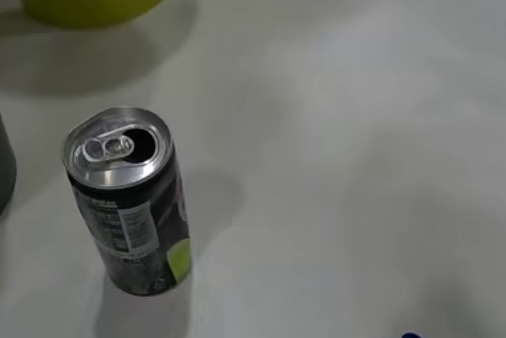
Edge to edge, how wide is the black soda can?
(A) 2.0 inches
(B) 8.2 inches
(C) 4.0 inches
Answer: A
